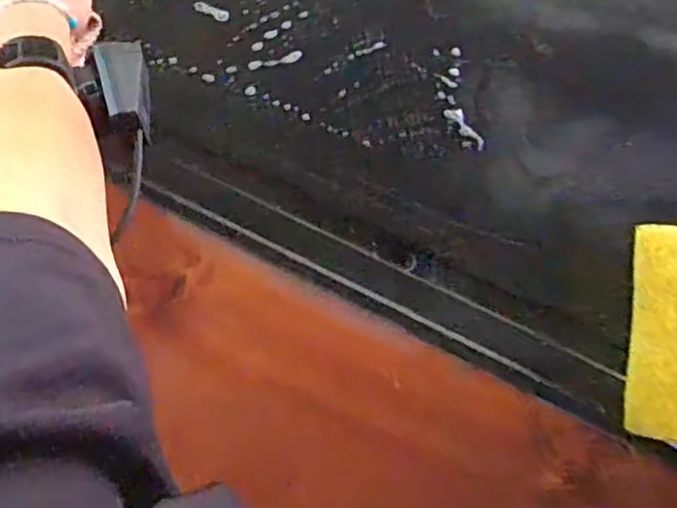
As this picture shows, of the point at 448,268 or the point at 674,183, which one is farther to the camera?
the point at 674,183

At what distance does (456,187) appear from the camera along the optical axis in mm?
505

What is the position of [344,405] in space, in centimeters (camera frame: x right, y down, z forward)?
(-0.1, 9.3, 44.7)

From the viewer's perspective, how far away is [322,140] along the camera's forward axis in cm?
50.1

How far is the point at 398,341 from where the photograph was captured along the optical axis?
1.477 ft

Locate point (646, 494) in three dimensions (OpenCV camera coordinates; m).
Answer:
(0.161, 0.128, 0.434)

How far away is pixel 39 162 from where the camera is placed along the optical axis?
0.282 meters

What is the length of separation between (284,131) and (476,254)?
15.9 cm

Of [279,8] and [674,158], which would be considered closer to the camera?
[279,8]

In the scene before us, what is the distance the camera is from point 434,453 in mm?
440

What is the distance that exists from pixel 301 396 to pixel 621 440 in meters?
0.182

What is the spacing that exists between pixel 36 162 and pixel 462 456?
0.302 metres

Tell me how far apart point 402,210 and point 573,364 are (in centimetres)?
14.0

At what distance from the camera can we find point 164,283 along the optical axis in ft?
1.431

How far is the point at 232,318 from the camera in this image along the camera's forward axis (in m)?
0.446

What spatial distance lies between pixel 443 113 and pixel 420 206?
76 millimetres

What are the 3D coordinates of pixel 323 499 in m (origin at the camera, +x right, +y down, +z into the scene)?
(-0.014, 0.146, 0.437)

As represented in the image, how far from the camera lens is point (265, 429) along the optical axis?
1.451 ft

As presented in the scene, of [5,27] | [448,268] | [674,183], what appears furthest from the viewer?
[674,183]

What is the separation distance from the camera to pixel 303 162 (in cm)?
49.5

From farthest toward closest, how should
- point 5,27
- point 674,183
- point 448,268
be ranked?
point 674,183
point 448,268
point 5,27

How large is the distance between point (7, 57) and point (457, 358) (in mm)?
325
